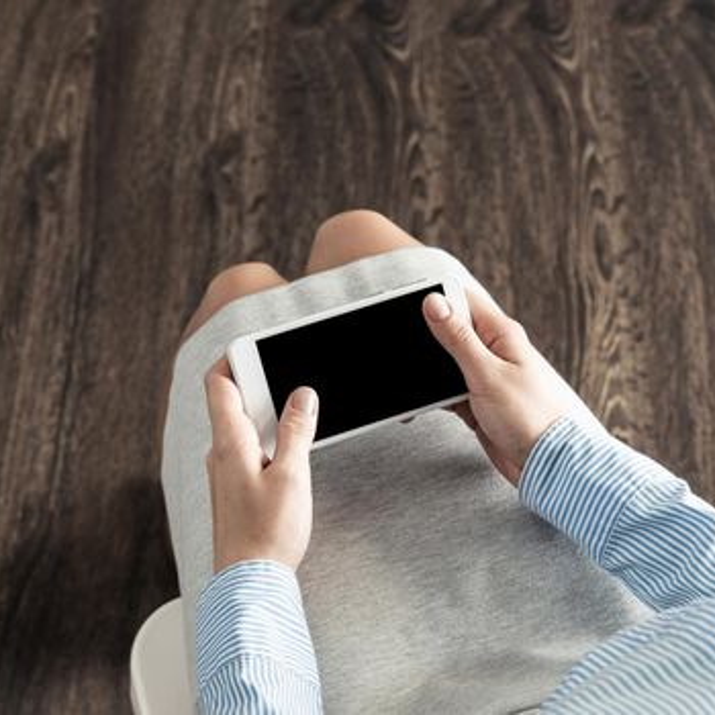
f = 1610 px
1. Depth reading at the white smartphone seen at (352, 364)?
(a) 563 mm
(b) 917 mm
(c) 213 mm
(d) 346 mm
(b) 917 mm
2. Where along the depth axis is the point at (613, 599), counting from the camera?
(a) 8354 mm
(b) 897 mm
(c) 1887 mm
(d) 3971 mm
(b) 897 mm
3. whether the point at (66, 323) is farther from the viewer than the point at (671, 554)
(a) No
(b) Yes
(b) Yes
